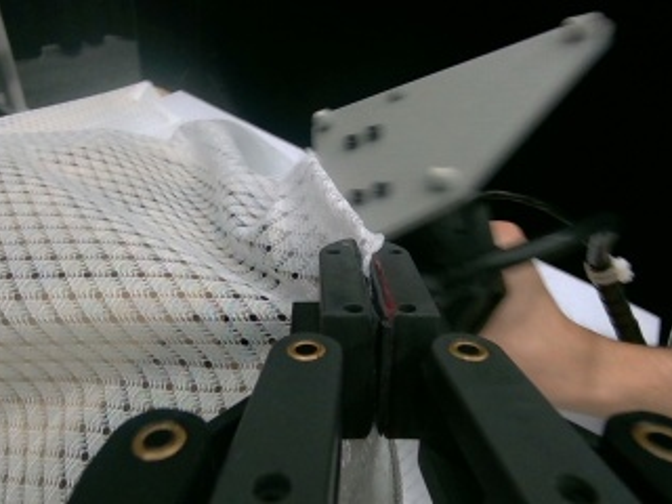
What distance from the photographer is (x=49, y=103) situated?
1.50m

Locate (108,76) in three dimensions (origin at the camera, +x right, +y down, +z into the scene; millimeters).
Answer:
(-892, -687, 1724)

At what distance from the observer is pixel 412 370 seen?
7.9cm

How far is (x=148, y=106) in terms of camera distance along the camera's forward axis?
42.6 cm

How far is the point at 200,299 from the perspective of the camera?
0.438 ft

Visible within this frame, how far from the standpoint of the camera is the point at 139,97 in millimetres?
429

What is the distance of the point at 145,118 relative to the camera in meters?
0.41

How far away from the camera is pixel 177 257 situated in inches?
5.80

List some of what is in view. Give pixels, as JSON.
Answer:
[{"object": "mesh", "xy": [80, 274]}]

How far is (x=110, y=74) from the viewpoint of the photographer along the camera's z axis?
1.74 metres
